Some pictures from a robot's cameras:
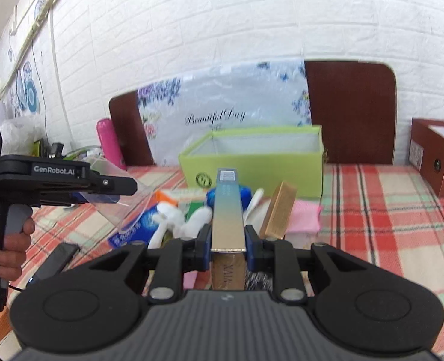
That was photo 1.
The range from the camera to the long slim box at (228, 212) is 136 millimetres.
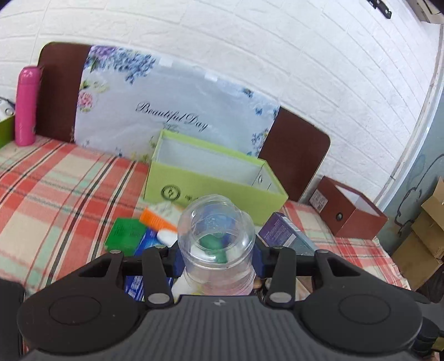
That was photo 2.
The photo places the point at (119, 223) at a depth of 281 millimetres.
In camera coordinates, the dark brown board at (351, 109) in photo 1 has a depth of 414 millimetres.
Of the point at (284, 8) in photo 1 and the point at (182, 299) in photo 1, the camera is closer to the point at (182, 299) in photo 1.
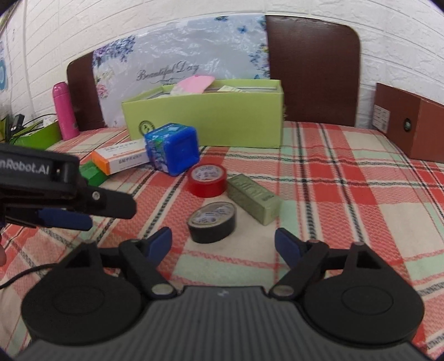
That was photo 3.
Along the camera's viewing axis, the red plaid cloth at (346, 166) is 256 millimetres out.
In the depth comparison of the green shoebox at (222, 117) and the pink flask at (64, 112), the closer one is the green shoebox.
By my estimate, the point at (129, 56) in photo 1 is 585 millimetres from the camera.
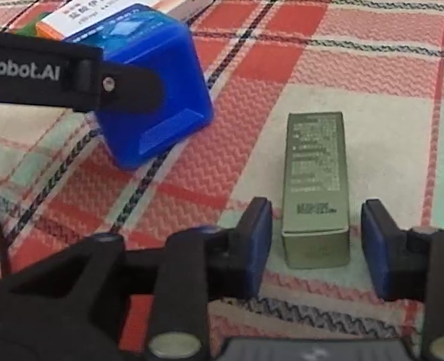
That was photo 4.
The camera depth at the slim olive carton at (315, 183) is 147 millimetres.
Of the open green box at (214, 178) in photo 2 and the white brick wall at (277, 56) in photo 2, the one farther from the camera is the white brick wall.
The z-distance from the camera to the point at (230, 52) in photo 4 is 278 millimetres.
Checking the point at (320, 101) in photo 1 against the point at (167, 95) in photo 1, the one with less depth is the point at (320, 101) in photo 1.
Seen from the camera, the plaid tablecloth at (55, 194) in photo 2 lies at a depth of 278 millimetres.
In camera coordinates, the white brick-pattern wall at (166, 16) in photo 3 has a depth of 374 millimetres.
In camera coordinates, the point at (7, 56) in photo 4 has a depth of 109 millimetres.
